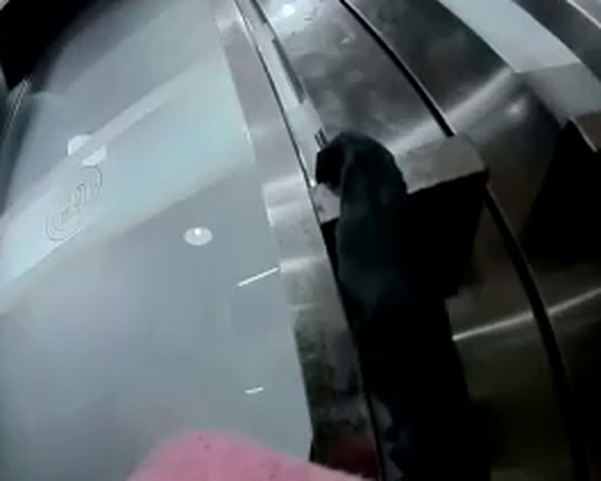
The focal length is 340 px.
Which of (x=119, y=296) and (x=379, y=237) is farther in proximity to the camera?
(x=119, y=296)

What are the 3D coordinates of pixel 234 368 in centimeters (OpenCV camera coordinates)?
(-5.1, 10.1, 25.6)

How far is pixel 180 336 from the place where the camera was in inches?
11.30

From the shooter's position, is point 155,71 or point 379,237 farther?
point 155,71

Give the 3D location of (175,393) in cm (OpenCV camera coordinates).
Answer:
(-10.9, 13.1, 26.4)

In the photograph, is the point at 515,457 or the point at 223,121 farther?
the point at 223,121

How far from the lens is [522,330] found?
0.666 ft

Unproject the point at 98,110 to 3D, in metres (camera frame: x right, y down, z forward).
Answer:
(-0.335, -0.250, 0.553)

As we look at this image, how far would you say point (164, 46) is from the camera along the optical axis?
562 mm

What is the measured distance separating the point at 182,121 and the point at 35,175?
36.2 cm

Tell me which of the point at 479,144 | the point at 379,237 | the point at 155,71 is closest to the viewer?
the point at 379,237

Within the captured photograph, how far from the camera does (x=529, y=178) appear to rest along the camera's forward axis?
9.31 inches

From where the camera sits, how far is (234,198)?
0.339 meters

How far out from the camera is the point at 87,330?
0.332 meters

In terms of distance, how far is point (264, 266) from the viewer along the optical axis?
0.959 feet

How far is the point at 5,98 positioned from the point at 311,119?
1.206m

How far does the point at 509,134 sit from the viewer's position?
0.259 meters

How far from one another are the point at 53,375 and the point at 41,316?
9.3 centimetres

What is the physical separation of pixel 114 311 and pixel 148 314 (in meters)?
0.052

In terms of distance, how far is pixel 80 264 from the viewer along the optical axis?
38.1 centimetres

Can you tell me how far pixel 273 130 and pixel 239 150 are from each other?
0.172 meters

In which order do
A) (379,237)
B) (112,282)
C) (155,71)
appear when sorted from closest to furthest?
(379,237)
(112,282)
(155,71)

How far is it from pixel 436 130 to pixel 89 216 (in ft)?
1.342
